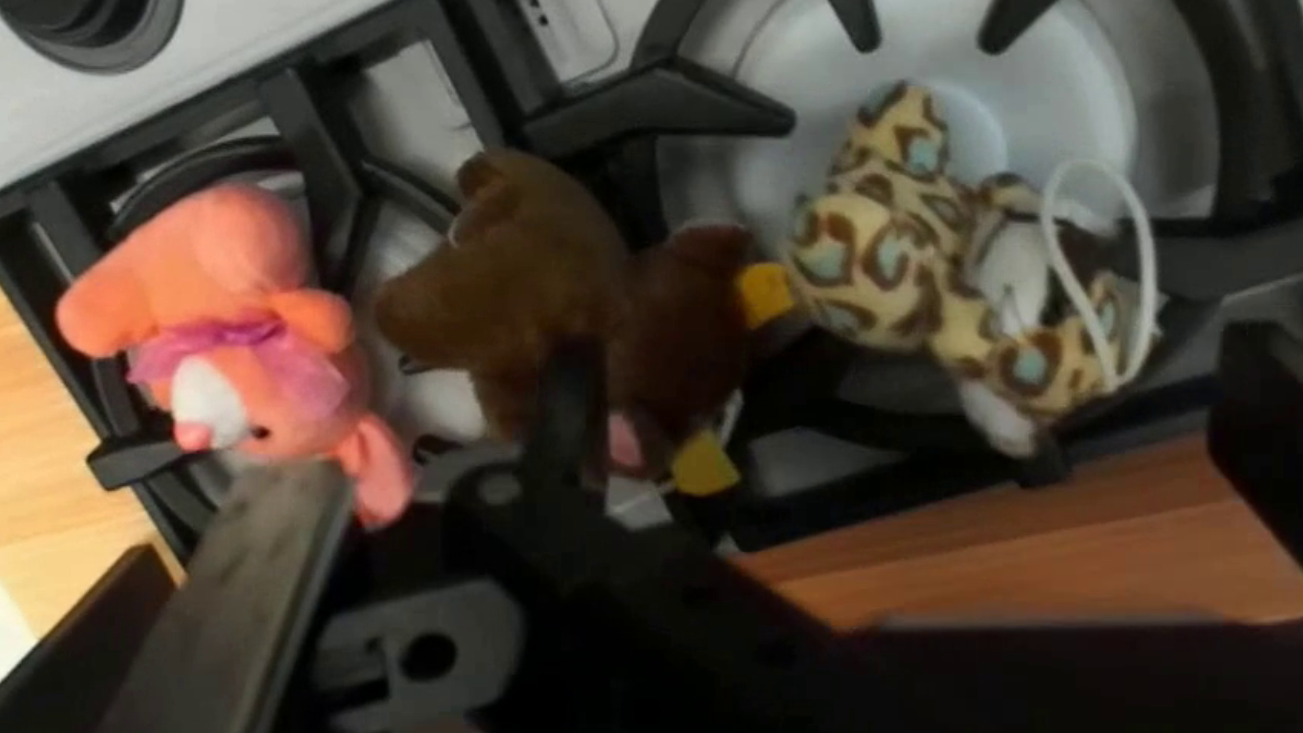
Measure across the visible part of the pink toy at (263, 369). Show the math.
Physical size ≈ 4.3 cm
Edges: (184, 454), (334, 294)
Size in the image = √((334 - 184)² + (454 - 294)²) = 219 px
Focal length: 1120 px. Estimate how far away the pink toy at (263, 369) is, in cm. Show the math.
Distance from the camera = focal length × physical size / size in the image = 1120 × 4.3 / 219 = 22.0 cm
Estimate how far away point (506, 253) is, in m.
0.19
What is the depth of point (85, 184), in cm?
24.8
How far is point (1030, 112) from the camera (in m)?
0.20
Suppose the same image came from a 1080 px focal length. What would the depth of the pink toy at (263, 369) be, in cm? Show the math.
Distance from the camera = focal length × physical size / size in the image = 1080 × 4.3 / 219 = 21.2 cm
